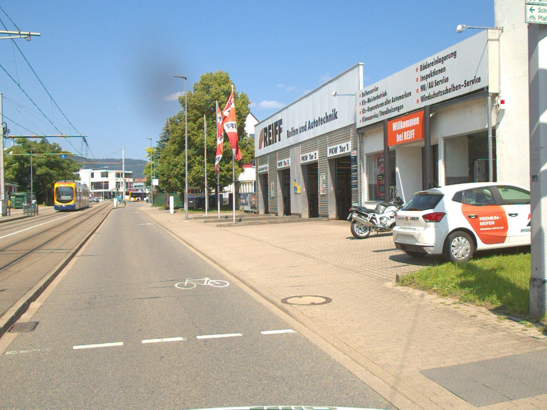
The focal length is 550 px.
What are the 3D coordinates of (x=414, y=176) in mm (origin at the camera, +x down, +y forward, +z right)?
(-1058, 21539, 5486)

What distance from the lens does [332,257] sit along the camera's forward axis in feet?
42.5

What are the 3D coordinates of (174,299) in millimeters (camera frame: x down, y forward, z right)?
(1391, 8511, -1530)

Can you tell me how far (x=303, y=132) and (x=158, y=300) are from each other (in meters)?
24.5

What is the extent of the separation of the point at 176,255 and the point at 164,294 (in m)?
6.08

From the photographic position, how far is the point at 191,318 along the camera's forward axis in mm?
7170

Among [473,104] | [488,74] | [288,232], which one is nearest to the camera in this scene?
[488,74]

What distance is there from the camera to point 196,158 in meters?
49.0

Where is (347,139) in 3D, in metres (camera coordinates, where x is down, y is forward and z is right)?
(-2.92, 26.07, 3.50)

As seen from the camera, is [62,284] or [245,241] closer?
[62,284]

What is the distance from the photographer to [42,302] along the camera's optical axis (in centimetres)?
851

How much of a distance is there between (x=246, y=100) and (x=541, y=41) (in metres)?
45.8

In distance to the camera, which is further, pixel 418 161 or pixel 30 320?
pixel 418 161

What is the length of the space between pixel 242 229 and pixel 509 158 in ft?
39.8

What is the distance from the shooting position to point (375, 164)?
24.5 m

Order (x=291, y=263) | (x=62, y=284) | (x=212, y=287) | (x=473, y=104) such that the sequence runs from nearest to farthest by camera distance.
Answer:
(x=212, y=287) < (x=62, y=284) < (x=291, y=263) < (x=473, y=104)

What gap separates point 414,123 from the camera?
19376 millimetres

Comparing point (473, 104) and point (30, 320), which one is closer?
point (30, 320)

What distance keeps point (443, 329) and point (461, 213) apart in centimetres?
477

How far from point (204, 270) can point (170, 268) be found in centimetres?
91

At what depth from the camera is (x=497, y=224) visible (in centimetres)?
1065

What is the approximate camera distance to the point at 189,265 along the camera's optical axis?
12.9 m

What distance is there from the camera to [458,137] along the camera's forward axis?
18.6 m
